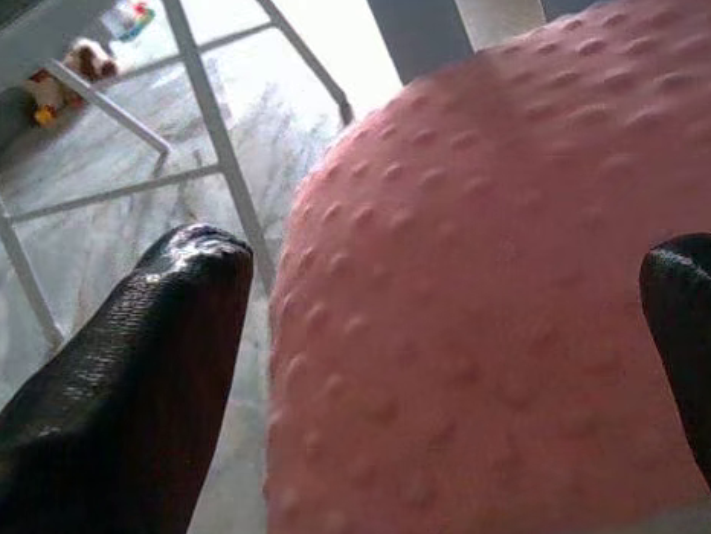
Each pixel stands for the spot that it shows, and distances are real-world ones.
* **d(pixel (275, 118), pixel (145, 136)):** 25.9 cm
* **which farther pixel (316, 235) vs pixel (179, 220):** Pixel (179, 220)
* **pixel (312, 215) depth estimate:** 27.6 cm
